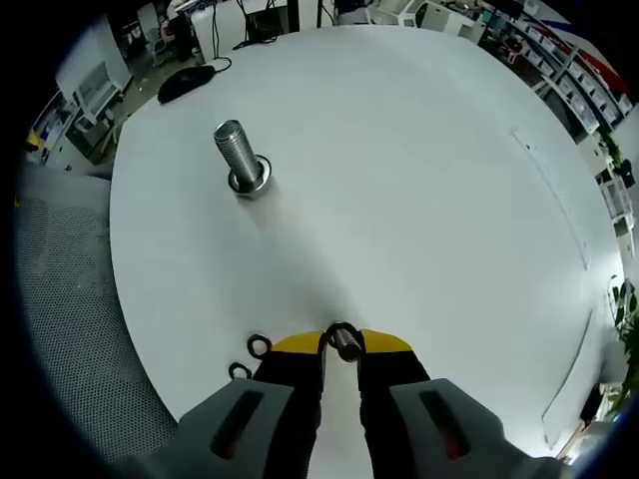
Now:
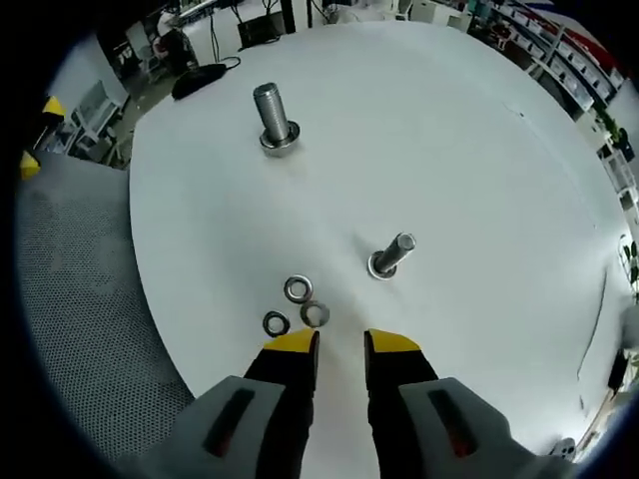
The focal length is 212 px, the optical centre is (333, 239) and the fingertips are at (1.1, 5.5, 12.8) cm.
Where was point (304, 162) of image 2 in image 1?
[277, 203]
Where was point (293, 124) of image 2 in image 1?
[264, 160]
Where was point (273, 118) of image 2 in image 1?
[239, 160]
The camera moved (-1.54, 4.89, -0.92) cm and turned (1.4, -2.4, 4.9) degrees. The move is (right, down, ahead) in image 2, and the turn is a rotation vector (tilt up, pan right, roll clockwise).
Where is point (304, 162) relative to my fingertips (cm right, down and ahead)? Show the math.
In image 1: (277, 203)
Lens distortion: too large to triangulate
Estimated depth ~ 17.3 cm
Right of the camera ~ -2.6 cm
Down from the camera ~ -6.7 cm
From the fingertips = (right, down, depth) - fingertips = (-2.6, -6.7, 17.3) - (1.1, 5.5, 12.8) = (-3.7, -12.2, 4.5) cm
Would closing now pinch that exact spot? no
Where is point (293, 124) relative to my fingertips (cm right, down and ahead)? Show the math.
In image 1: (264, 160)
Lens distortion: too large to triangulate
Estimated depth ~ 16.6 cm
Right of the camera ~ -3.6 cm
Down from the camera ~ -10.3 cm
From the fingertips = (right, down, depth) - fingertips = (-3.6, -10.3, 16.6) - (1.1, 5.5, 12.8) = (-4.7, -15.8, 3.8) cm
Would closing now pinch that exact spot? no
